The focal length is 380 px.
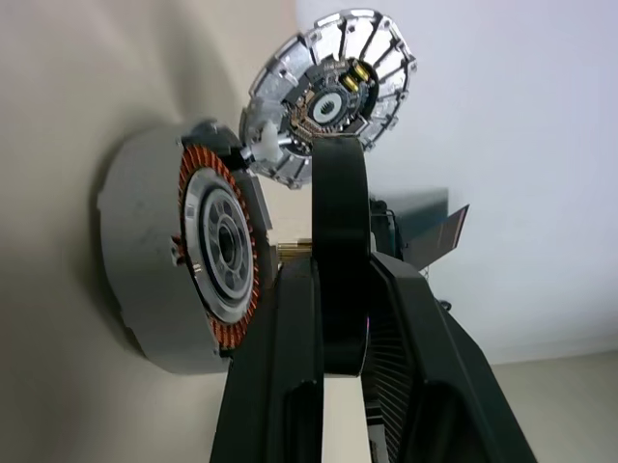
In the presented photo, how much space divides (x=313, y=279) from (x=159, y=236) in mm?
48

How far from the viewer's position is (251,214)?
0.608 feet

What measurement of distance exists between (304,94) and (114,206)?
98 mm

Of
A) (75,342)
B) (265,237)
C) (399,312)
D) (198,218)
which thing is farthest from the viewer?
(265,237)

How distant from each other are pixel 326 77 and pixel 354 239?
106 millimetres

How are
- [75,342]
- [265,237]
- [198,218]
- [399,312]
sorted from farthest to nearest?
[265,237], [198,218], [75,342], [399,312]

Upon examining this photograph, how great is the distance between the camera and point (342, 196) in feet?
0.305

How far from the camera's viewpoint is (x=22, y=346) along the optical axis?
0.081 meters

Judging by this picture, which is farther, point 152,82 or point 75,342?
point 152,82

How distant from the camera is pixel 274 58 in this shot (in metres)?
0.142

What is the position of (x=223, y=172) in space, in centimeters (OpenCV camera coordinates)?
(-3.5, -2.7, 15.9)

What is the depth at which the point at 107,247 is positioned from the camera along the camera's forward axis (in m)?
0.104

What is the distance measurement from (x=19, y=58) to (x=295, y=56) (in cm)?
8.8

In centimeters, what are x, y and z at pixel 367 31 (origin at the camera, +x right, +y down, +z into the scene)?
(2.4, -8.4, 15.4)

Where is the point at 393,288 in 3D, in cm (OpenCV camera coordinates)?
(1.7, 1.0, 7.5)

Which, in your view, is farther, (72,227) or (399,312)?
(72,227)

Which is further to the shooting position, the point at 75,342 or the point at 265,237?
the point at 265,237

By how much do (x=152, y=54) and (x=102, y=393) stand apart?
0.422ft

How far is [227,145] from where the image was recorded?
16.3cm

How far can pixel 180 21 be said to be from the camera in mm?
186

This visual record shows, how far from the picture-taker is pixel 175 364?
119mm

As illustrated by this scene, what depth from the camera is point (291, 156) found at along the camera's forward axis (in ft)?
0.620
